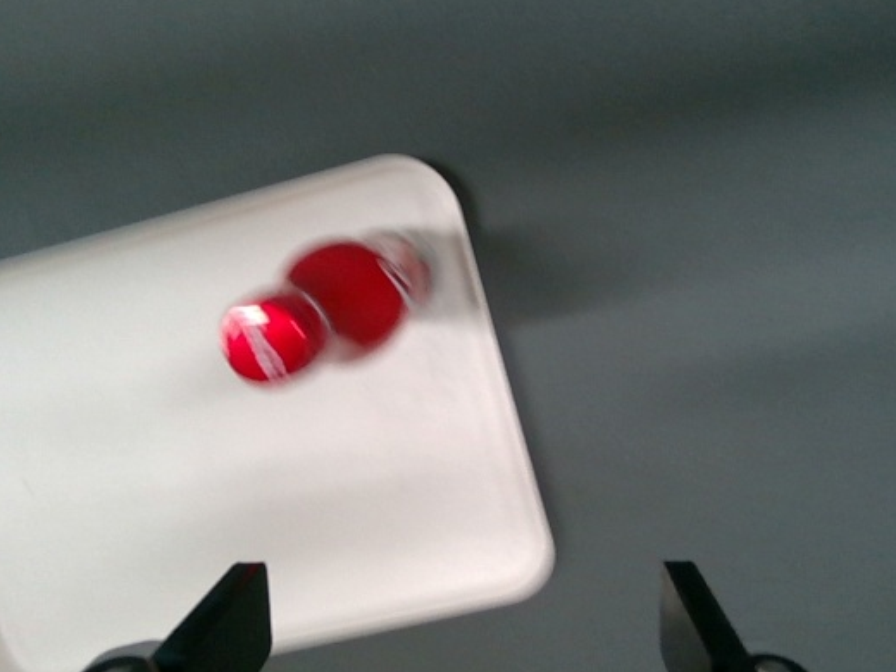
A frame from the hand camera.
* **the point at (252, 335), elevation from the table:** 17 centimeters.
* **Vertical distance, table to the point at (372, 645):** 0 centimeters.
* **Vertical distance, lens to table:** 36 centimeters.
